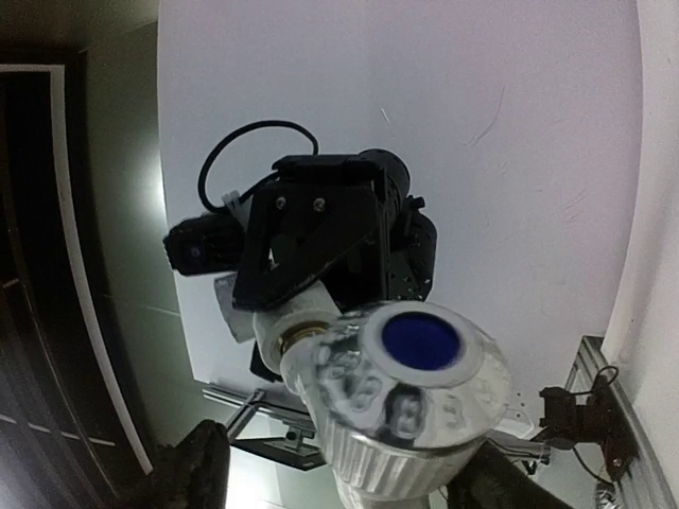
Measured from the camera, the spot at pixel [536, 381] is 648 mm away.
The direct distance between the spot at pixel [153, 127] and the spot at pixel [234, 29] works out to 733 mm.
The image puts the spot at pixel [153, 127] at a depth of 1185 mm.
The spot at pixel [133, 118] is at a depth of 1200 mm.
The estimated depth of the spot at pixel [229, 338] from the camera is 846 mm.
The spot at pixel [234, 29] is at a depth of 619 mm.
